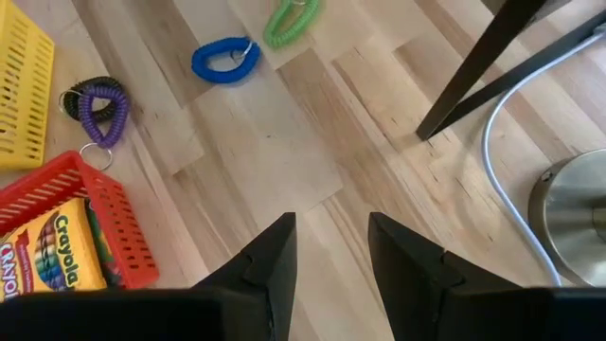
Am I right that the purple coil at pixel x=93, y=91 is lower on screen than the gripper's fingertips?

No

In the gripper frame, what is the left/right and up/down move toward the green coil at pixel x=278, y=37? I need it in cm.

Left 3.8 centimeters; up 7.1 centimeters

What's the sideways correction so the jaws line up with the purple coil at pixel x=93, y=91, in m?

Left 0.197 meters

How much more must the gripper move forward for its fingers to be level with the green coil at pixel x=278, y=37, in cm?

Roughly 19.8 centimeters

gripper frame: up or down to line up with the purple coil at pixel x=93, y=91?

Up

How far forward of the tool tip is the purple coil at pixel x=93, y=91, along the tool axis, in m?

Roughly 0.174 meters

